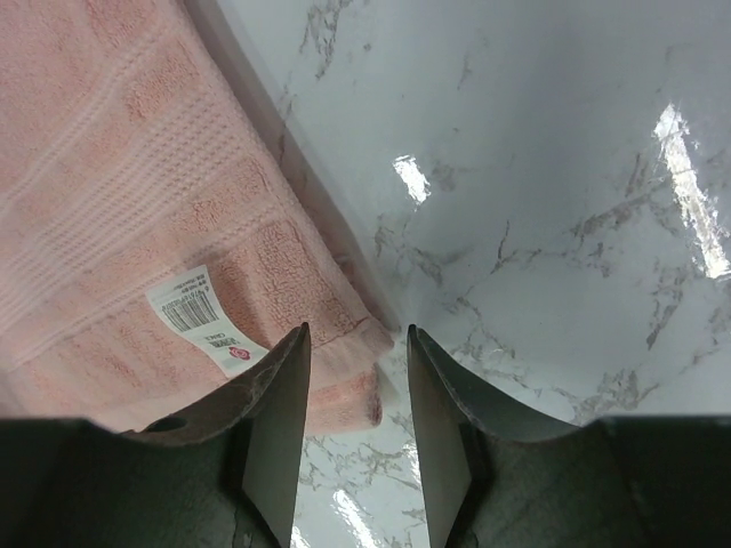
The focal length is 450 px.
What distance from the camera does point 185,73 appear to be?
0.144 m

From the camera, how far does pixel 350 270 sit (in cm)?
15.6

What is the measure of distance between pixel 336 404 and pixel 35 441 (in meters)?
0.147

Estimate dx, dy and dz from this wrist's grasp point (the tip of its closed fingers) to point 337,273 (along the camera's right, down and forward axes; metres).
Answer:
(-0.007, -0.021, 0.001)

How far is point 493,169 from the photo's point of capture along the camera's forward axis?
0.400 ft

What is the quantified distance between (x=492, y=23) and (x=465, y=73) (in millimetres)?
13

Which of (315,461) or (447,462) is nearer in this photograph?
(447,462)

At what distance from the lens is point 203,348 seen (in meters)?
0.179

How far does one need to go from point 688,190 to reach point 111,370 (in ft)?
0.827

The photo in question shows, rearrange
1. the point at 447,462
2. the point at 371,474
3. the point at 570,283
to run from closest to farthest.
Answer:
the point at 447,462 → the point at 570,283 → the point at 371,474

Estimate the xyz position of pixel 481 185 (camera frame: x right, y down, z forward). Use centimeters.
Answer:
(3.3, -2.5, 12.5)

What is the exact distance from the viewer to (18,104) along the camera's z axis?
180 millimetres

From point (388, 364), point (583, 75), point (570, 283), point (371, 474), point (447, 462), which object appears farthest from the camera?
point (371, 474)

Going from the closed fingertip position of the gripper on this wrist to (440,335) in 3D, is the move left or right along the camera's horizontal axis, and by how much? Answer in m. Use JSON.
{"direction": "right", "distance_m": 0.028}

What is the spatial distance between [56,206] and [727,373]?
253 mm

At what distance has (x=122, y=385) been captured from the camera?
230 mm

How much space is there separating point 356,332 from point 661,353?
9.1 centimetres

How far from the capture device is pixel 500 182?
0.122 meters

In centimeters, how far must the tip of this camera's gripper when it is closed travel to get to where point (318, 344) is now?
2.1

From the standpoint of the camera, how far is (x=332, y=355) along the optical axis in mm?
163

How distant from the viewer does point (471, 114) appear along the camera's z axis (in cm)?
11.8

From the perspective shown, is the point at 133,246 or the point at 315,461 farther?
the point at 315,461

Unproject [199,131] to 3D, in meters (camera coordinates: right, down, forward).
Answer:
(-0.055, -0.048, 0.149)

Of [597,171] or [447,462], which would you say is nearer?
[447,462]

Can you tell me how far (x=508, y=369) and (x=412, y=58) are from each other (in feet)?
0.324

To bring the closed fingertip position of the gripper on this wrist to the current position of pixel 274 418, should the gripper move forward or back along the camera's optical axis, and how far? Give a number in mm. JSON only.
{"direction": "back", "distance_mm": 60}

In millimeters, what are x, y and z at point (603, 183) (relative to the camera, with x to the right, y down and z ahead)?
(61, -23, 112)
